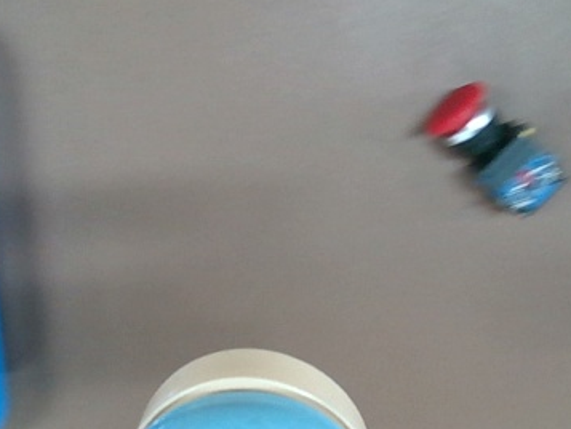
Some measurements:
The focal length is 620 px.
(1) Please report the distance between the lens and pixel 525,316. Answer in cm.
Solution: 39.7 centimeters
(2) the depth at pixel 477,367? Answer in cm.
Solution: 40.4 centimeters
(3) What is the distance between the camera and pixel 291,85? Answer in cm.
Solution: 36.6 centimeters
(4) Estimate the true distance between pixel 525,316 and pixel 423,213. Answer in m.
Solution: 0.098 meters
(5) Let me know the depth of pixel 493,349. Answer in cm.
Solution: 40.1 centimeters
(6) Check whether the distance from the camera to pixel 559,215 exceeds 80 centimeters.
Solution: Nope
